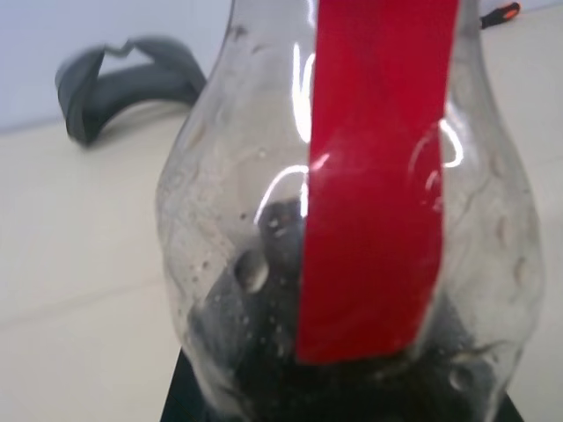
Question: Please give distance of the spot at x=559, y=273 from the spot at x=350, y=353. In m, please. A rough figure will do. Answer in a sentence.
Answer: The distance separating the spot at x=559, y=273 and the spot at x=350, y=353 is roughly 0.19 m.

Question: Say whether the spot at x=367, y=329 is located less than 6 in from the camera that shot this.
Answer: yep

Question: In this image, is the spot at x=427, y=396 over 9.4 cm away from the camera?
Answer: nope

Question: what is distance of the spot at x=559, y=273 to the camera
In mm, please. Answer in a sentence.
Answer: The spot at x=559, y=273 is at a depth of 191 mm.

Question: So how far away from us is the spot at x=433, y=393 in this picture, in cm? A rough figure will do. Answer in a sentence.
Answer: The estimated depth of the spot at x=433, y=393 from the camera is 6 cm.

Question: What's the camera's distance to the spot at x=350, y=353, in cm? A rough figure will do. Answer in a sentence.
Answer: The distance from the camera to the spot at x=350, y=353 is 7 cm.

